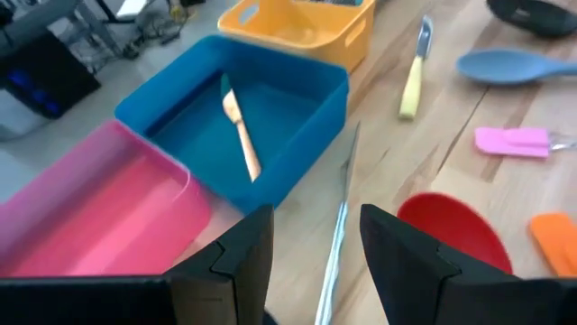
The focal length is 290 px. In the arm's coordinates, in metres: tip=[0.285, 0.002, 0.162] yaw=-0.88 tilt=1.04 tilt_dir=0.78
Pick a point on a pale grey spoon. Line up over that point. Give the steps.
Pale grey spoon: pixel (496, 66)
Going straight down, the gripper lands at: (334, 314)
Error right in the picture ~ 0.206 m
Error up in the picture ~ 0.243 m
Picture right, in the arm's axes = (cos(yaw), sin(yaw)) = (cos(-0.88), sin(-0.88)) = (0.637, -0.771)
Picture up, in the arm's axes = (-sin(yaw), cos(yaw)) = (0.771, 0.637)
Move = error right * picture right + error up * picture up = 0.206 * (0.637, -0.771) + 0.243 * (0.771, 0.637) = (0.319, -0.004) m
Target = tip + move = (0.285, 0.002) + (0.319, -0.004) = (0.604, -0.002) m
Length of the move = sqrt(0.319**2 + (-0.004)**2) = 0.319 m
Already lined up (within 0.02 m)? 0.319 >= 0.02, so no
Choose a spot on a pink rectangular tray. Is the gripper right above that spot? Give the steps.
Pink rectangular tray: pixel (109, 215)
Going straight down, the gripper lands at: (334, 314)
Error right in the picture ~ -0.266 m
Error up in the picture ~ 0.123 m
Picture right, in the arm's axes = (cos(yaw), sin(yaw)) = (cos(-0.88), sin(-0.88)) = (0.637, -0.771)
Picture up, in the arm's axes = (-sin(yaw), cos(yaw)) = (0.771, 0.637)
Move = error right * picture right + error up * picture up = -0.266 * (0.637, -0.771) + 0.123 * (0.771, 0.637) = (-0.075, 0.283) m
Target = tip + move = (0.285, 0.002) + (-0.075, 0.283) = (0.210, 0.285) m
Length of the move = sqrt((-0.075)**2 + 0.283**2) = 0.293 m
Lined up (within 0.02 m)? 0.293 >= 0.02, so no
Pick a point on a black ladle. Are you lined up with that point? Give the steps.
Black ladle: pixel (539, 17)
Going straight down, the gripper lands at: (334, 314)
Error right in the picture ~ 0.275 m
Error up in the picture ~ 0.306 m
Picture right, in the arm's axes = (cos(yaw), sin(yaw)) = (cos(-0.88), sin(-0.88)) = (0.637, -0.771)
Picture up, in the arm's axes = (-sin(yaw), cos(yaw)) = (0.771, 0.637)
Move = error right * picture right + error up * picture up = 0.275 * (0.637, -0.771) + 0.306 * (0.771, 0.637) = (0.411, -0.017) m
Target = tip + move = (0.285, 0.002) + (0.411, -0.017) = (0.696, -0.015) m
Length of the move = sqrt(0.411**2 + (-0.017)**2) = 0.411 m
Lined up (within 0.02 m)? 0.411 >= 0.02, so no
